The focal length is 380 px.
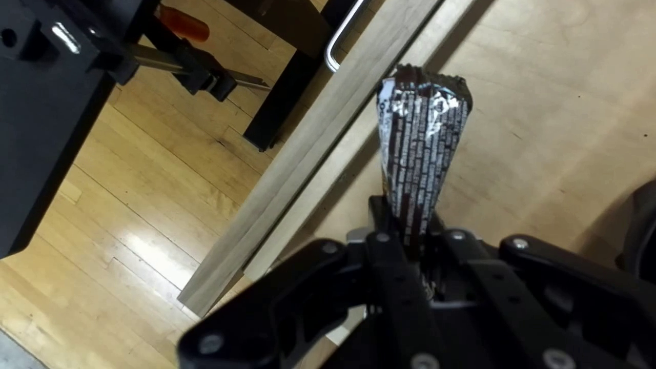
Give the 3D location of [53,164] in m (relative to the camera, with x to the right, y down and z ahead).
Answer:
(-0.187, -0.013, 0.254)

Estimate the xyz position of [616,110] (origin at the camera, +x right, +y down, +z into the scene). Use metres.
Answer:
(0.201, -0.052, 0.264)

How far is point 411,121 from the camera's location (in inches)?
4.90

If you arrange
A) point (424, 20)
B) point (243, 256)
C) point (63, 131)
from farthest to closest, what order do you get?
point (63, 131)
point (243, 256)
point (424, 20)

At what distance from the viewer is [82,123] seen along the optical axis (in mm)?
248

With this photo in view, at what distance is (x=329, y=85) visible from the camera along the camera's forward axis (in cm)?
19.4

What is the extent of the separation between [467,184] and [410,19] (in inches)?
5.89

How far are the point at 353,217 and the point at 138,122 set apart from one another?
99.6 cm

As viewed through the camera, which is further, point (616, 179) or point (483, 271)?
point (616, 179)

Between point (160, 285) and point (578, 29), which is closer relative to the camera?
point (578, 29)

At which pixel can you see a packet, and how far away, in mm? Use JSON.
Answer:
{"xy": [423, 132], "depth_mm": 126}

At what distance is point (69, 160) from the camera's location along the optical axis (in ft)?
0.858

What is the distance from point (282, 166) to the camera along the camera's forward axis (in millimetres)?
203

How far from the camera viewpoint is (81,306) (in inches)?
48.88

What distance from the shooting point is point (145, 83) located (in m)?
1.071

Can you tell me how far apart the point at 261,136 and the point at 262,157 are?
11.7cm

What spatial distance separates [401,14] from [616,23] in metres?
0.177

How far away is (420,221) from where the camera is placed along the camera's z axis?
13.9 cm
